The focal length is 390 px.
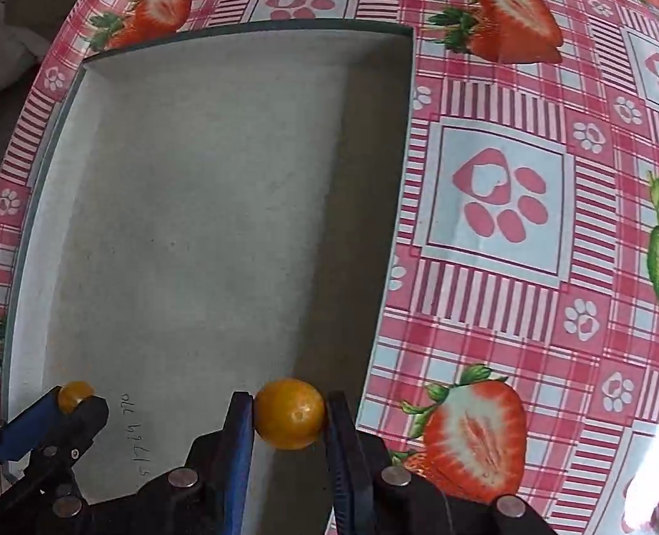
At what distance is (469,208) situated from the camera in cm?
16.8

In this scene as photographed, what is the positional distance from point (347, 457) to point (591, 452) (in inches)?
5.48

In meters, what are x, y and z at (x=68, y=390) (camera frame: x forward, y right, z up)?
(0.160, -0.136, -0.063)

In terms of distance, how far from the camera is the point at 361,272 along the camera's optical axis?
0.560ft

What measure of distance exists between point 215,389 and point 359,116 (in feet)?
0.503

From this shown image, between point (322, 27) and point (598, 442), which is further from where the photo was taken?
point (322, 27)

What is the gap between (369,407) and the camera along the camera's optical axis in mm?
163

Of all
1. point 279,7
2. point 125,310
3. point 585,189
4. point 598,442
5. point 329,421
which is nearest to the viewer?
point 329,421

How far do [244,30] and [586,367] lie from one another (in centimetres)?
23.6

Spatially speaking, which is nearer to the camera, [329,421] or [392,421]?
[329,421]

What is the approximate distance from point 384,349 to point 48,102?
27.1 cm

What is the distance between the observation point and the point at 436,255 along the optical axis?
0.169m

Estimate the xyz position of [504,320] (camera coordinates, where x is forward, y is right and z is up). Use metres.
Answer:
(0.157, 0.078, -0.021)

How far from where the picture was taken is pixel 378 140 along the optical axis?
0.592ft

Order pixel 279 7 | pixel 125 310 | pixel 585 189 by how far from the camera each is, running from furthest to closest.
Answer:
pixel 279 7
pixel 125 310
pixel 585 189

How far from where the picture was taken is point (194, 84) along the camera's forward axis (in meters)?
0.210

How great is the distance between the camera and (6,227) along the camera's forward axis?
7.48 inches

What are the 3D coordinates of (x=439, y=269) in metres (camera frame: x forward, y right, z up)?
(0.167, 0.049, 0.000)

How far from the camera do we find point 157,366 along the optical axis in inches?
7.15

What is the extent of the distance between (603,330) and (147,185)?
25.3cm

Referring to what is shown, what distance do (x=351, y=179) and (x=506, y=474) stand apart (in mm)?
155

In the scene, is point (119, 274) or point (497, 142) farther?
point (119, 274)

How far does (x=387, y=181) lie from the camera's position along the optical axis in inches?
6.93
